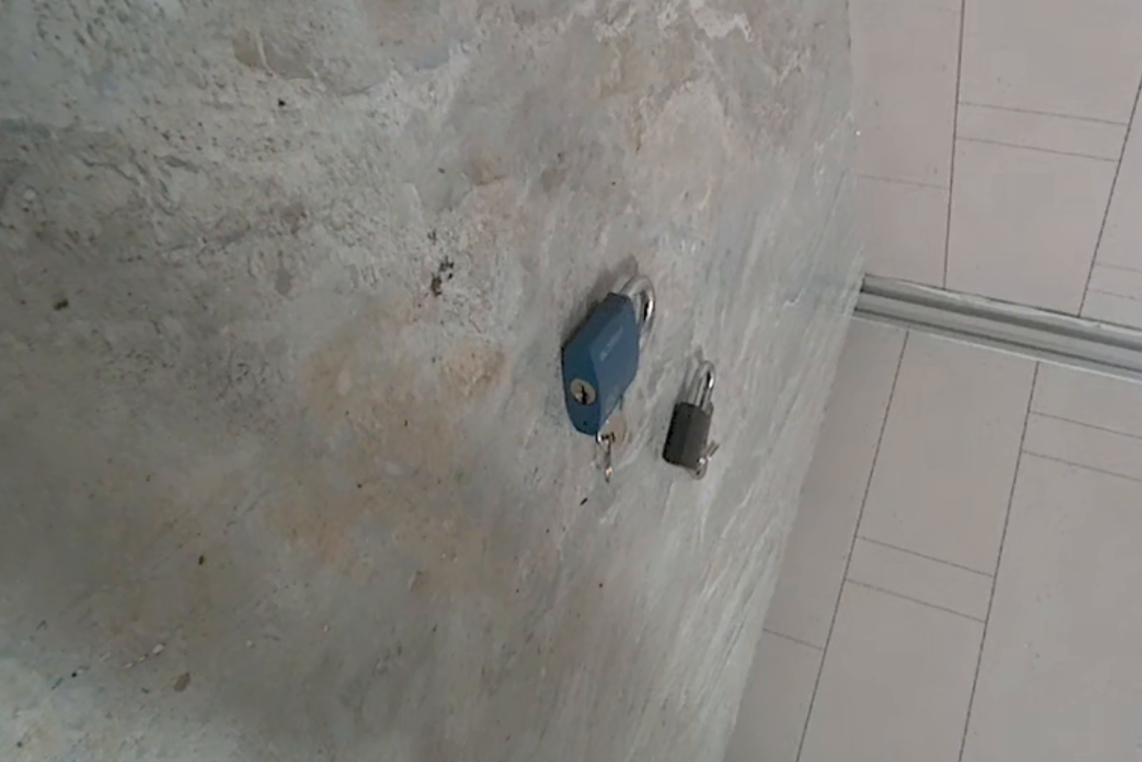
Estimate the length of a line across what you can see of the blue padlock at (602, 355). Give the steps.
Actual size ≈ 5.3 cm
Endpoints: (569, 419), (640, 284)
Apparent size = √((640 − 569)² + (419 − 284)²) = 153 px
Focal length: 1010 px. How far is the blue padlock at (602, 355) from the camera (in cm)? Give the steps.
Depth = focal length × actual size ÷ apparent size = 1010 × 5.3 ÷ 153 = 35.0 cm
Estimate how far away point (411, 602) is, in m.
0.294
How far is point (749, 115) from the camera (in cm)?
51.0
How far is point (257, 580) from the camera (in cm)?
22.9
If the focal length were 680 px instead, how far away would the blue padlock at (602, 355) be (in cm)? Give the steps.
Depth = focal length × actual size ÷ apparent size = 680 × 5.3 ÷ 153 = 23.6 cm
